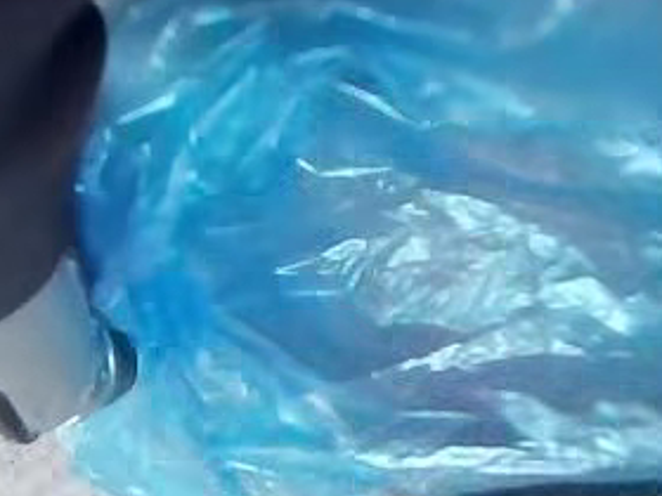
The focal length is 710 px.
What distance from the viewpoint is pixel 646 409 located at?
13.9 cm

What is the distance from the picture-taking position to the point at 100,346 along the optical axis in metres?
0.123

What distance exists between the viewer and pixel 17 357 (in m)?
0.104

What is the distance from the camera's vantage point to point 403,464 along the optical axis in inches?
5.25

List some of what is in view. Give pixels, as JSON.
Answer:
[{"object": "blue bag", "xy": [466, 235]}]

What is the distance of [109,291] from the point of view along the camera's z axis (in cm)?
12.9
